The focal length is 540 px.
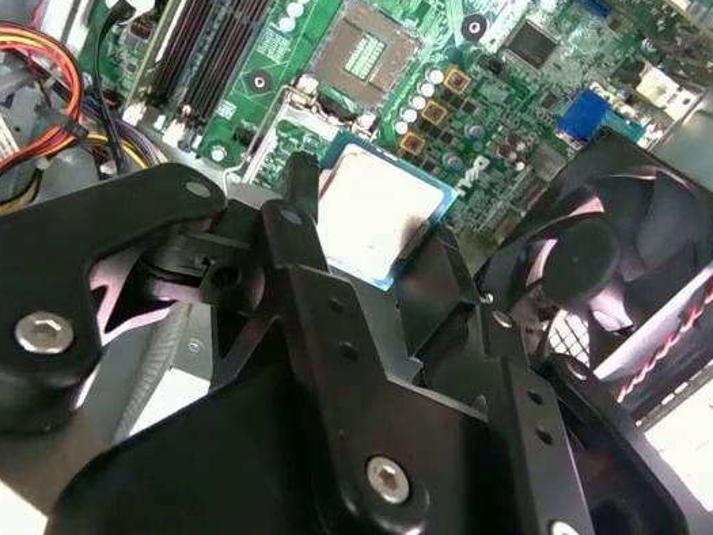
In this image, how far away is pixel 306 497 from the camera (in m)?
0.064

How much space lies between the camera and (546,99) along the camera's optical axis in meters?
0.275

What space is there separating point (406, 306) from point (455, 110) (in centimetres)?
15.9

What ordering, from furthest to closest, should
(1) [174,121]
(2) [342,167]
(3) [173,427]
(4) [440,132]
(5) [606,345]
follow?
(4) [440,132] → (1) [174,121] → (5) [606,345] → (2) [342,167] → (3) [173,427]

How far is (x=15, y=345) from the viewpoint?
0.195 ft

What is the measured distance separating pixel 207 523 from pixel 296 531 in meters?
0.010

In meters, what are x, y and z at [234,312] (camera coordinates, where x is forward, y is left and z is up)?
(0.111, 0.026, -0.009)

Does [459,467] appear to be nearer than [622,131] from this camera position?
Yes

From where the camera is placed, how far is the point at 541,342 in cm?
22.2

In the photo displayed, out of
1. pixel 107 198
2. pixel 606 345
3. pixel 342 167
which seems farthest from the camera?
pixel 606 345

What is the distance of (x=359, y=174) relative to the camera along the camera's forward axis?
0.474 feet

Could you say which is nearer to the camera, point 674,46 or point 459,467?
point 459,467

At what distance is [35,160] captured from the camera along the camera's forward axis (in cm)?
25.4

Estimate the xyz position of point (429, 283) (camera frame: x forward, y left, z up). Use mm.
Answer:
(144, -19, -4)

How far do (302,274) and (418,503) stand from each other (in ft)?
0.135

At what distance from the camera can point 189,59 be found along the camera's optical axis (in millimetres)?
247

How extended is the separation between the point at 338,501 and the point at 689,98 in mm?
261

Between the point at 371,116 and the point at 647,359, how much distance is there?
6.64 inches

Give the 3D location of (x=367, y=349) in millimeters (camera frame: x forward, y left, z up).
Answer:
(83, -2, -12)

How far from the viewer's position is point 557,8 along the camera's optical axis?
0.253 metres

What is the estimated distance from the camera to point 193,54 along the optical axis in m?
0.248

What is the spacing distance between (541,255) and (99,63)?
0.228 metres
